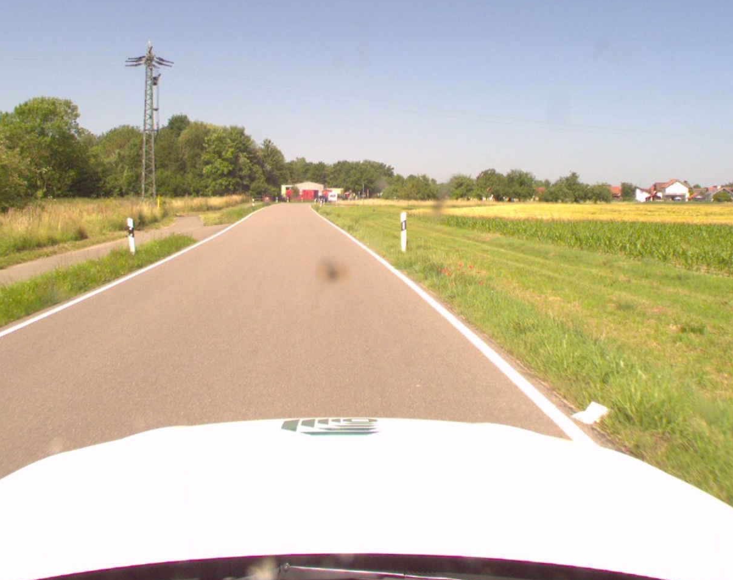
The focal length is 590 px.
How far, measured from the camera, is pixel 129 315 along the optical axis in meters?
7.83

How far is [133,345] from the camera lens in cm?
621

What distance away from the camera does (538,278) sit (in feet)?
53.4

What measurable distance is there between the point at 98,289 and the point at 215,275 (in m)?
2.34

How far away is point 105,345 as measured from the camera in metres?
6.28

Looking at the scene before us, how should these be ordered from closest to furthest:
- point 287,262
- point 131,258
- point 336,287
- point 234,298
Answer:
point 234,298 → point 336,287 → point 131,258 → point 287,262

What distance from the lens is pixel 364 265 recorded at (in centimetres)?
1344

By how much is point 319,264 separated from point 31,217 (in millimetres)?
14371

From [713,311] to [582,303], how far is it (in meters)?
2.34

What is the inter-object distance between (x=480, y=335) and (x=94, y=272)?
811 cm

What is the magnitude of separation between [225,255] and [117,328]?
8879 millimetres

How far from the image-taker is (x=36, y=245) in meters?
18.4

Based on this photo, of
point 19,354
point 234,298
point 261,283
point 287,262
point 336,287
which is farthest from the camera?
point 287,262

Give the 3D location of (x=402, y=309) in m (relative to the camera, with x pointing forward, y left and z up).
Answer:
(8.16, -0.46, -0.23)

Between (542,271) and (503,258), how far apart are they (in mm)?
4275

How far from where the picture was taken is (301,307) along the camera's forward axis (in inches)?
329

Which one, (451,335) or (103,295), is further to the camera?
(103,295)

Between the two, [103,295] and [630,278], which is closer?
[103,295]

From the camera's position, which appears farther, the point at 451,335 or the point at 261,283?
the point at 261,283

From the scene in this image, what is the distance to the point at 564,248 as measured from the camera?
81.8ft

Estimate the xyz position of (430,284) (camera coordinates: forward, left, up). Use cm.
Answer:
(1003, -103, 13)

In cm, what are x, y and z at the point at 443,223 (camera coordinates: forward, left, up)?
(4498, -570, 507)

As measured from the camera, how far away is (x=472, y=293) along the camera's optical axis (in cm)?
854
